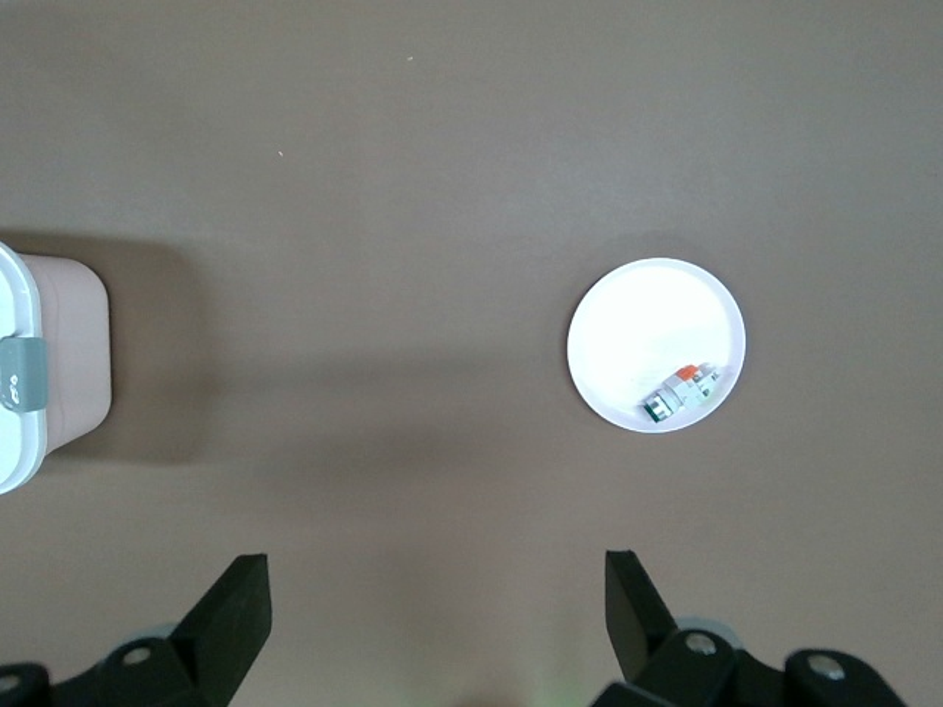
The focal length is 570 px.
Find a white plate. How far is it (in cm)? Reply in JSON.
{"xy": [659, 315], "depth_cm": 60.0}
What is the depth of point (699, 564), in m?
0.647
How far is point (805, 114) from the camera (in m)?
0.567
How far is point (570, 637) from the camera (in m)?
0.670
